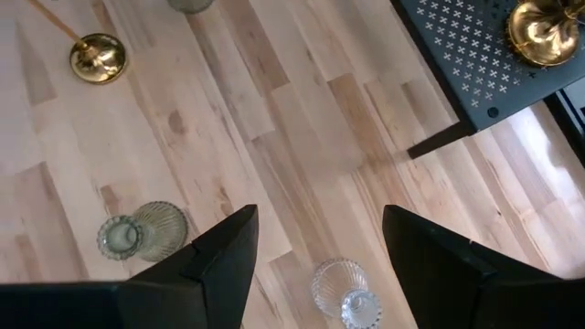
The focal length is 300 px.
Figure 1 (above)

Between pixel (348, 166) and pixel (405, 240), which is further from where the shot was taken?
Pixel (348, 166)

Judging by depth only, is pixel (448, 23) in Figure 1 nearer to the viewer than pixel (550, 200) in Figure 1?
Yes

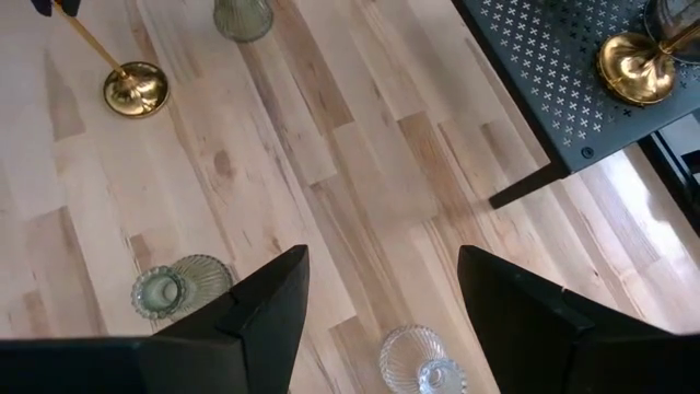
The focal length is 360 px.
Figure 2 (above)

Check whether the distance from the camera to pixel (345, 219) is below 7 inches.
No

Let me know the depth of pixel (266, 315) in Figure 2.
2.7 inches

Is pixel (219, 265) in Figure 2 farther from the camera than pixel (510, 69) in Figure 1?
Yes

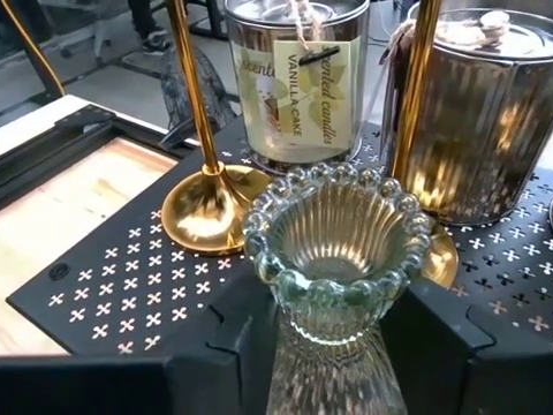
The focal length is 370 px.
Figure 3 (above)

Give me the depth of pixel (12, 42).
122.5 inches

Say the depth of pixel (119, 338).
6.4 inches

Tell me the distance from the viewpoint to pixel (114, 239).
8.1 inches

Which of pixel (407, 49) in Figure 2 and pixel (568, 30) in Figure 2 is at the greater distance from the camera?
Pixel (407, 49) in Figure 2

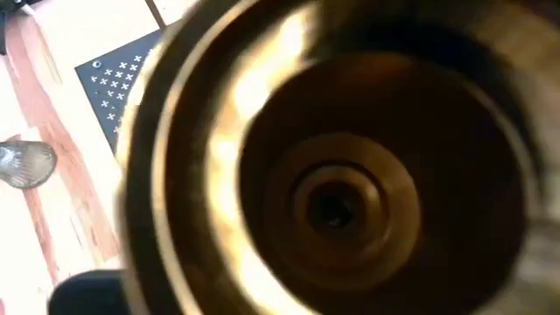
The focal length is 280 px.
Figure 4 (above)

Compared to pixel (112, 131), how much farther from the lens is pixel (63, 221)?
4.2 inches

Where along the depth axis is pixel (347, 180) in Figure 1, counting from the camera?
15.0 inches

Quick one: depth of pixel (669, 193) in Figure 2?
17.1 inches

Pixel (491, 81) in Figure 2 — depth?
17.6 inches

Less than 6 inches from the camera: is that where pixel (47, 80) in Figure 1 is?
No

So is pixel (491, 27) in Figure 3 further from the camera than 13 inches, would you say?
No

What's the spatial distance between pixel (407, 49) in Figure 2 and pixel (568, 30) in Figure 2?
7.4 inches

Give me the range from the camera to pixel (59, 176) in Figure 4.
15.5 inches

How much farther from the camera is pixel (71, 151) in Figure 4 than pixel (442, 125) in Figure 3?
9.8 inches

